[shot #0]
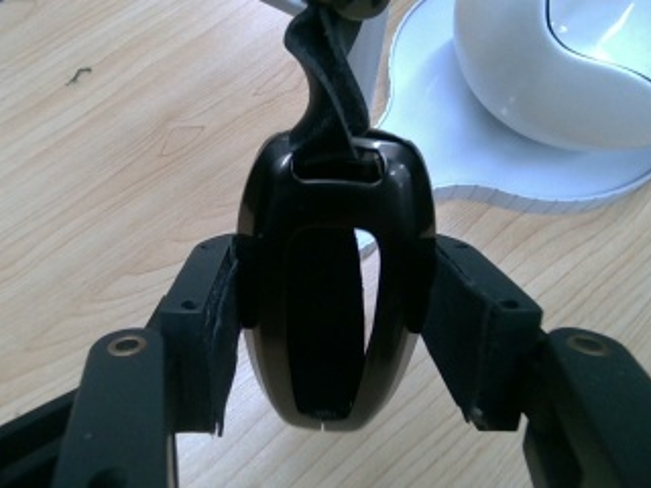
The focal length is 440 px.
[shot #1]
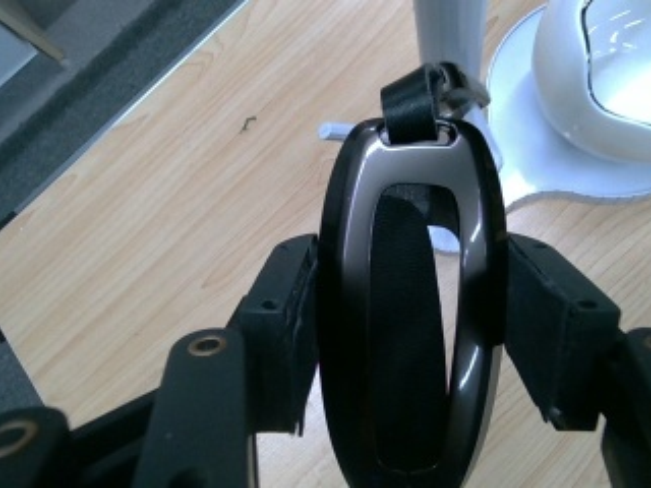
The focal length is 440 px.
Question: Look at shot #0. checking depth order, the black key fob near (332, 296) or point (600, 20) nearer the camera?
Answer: The black key fob near (332, 296).

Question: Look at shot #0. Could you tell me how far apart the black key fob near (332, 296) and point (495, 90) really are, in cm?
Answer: 15.9 centimetres.

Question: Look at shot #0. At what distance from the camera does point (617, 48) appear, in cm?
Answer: 25.9 centimetres.

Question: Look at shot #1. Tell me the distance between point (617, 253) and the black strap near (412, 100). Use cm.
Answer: 26.9 centimetres.

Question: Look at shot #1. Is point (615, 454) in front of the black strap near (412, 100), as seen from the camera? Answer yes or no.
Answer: Yes.

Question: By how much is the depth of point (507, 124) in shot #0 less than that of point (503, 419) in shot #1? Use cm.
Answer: 5.7 centimetres.

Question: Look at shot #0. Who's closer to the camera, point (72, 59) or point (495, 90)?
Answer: Point (495, 90).

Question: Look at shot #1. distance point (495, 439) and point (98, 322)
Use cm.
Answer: 32.0 centimetres.

